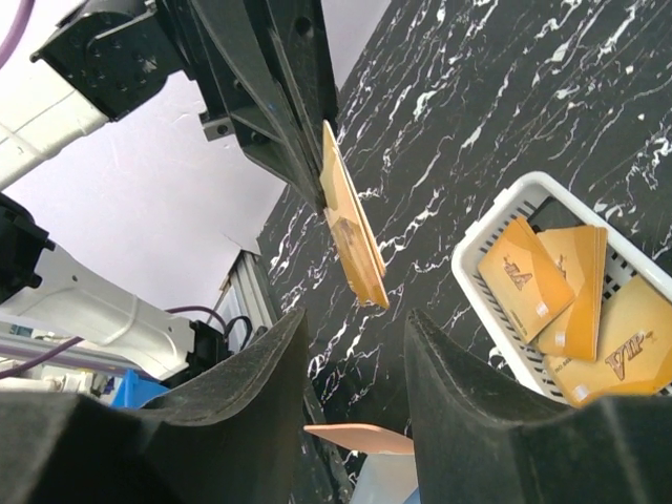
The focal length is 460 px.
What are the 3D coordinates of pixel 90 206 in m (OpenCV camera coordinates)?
(-0.403, -0.075, 0.770)

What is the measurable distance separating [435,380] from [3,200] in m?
0.47

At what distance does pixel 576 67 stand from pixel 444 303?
0.24 meters

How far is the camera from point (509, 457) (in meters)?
0.05

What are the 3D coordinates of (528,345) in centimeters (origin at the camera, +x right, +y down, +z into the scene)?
(13.9, 6.8, 31.9)

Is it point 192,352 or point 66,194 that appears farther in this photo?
point 66,194

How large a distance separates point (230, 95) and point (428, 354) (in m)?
0.19

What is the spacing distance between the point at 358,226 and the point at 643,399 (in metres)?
0.15

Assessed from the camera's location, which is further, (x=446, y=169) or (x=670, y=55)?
(x=446, y=169)

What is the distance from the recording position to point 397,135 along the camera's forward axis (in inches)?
23.48

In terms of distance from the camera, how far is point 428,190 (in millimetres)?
504

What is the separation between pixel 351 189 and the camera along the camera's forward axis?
7.42 inches

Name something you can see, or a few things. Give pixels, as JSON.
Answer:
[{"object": "card holder", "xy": [361, 439]}]

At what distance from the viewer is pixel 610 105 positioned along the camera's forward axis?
13.83 inches

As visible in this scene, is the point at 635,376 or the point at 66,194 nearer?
the point at 635,376

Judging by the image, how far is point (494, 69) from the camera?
48.1 centimetres

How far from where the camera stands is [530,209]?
36.1 cm

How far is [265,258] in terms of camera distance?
816 mm
